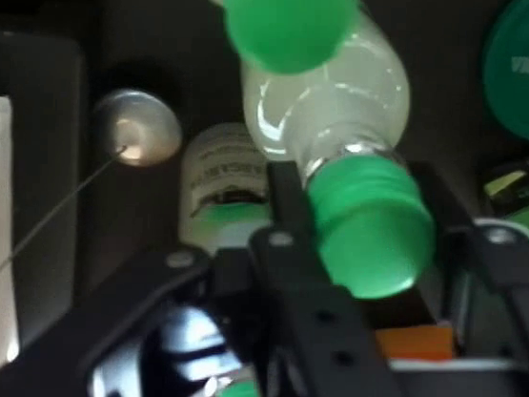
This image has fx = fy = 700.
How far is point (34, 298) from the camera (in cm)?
32.3
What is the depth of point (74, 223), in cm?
30.6
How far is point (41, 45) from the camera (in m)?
0.260
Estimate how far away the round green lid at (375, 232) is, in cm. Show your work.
True span ≈ 2.9 cm
Edges: (361, 156), (387, 296)
Apparent span = √((387 - 361)² + (296 - 156)²) = 142 px
Distance = focal length × true span / apparent span = 700 × 2.9 / 142 = 14.3 cm
